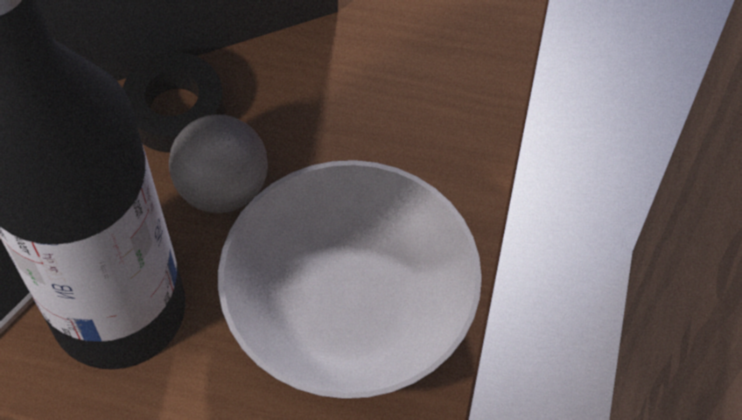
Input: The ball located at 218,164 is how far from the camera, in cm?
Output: About 70.6 centimetres.
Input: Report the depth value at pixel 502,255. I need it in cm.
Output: About 160.2 centimetres.
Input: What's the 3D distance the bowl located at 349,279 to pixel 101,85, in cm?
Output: About 22.8 centimetres.
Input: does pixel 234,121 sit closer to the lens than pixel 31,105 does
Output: Nope.
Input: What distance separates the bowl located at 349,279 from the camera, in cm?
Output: About 72.6 centimetres.
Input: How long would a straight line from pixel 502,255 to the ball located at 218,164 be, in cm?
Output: About 93.3 centimetres.
